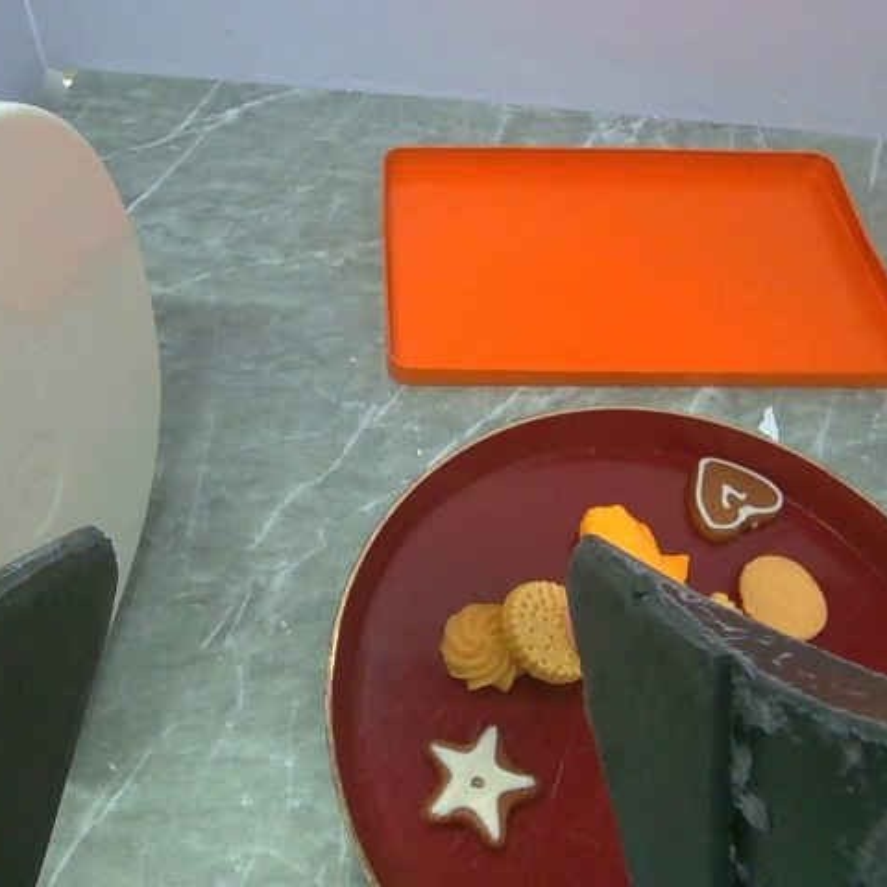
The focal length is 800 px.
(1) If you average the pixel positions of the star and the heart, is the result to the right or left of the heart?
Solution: left
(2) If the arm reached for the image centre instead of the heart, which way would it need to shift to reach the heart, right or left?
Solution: right
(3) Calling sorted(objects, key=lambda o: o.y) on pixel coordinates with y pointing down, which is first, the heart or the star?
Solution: the heart
